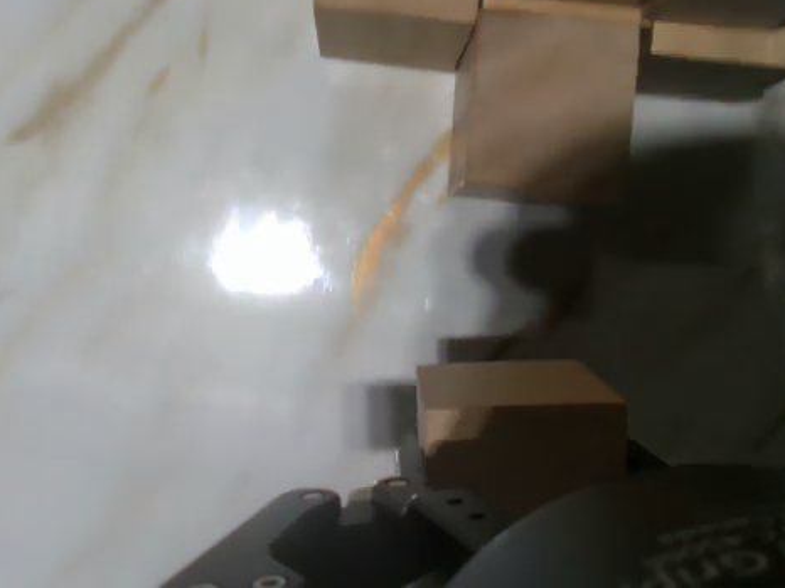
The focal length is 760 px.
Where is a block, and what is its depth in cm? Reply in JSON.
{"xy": [391, 22], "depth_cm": 27.2}
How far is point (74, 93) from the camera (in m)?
0.321
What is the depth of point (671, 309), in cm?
33.2
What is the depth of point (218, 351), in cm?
32.7
